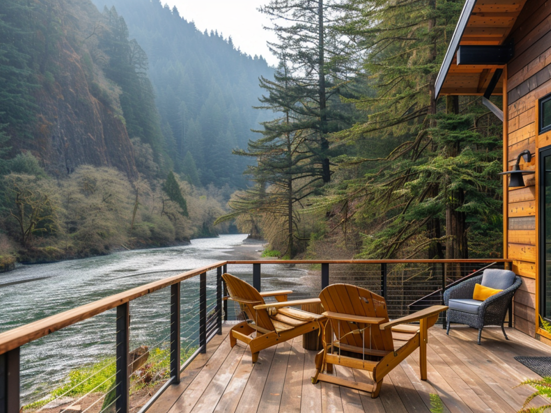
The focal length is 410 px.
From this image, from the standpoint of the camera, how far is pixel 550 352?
3701 millimetres

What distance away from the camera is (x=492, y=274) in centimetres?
447

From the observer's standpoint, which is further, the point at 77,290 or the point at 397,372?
the point at 77,290

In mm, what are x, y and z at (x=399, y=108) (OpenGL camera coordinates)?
(2742, 2153, -9003)

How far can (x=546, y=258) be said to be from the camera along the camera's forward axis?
13.1ft

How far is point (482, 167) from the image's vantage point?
727 centimetres

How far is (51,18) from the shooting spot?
32.5 meters

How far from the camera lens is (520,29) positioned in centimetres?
450

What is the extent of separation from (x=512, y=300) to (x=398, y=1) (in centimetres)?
639

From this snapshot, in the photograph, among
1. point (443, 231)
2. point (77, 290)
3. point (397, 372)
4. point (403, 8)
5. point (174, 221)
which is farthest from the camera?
point (174, 221)

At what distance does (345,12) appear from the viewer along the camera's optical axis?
16.1 meters

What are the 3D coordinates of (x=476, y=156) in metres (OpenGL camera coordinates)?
(3.14, 0.78, -6.35)

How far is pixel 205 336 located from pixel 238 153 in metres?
15.2

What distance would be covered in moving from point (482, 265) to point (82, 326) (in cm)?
896

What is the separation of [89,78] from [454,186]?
3749 centimetres

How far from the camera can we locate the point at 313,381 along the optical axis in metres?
2.93

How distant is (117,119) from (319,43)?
26.7m

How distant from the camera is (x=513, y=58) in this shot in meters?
4.67

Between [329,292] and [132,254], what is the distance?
73.9ft

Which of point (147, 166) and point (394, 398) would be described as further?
point (147, 166)

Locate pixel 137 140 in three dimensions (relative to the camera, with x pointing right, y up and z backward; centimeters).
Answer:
(-1440, 691, -4260)

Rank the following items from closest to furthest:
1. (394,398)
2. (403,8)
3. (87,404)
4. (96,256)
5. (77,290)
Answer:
(394,398), (87,404), (403,8), (77,290), (96,256)

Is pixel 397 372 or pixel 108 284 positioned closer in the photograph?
pixel 397 372
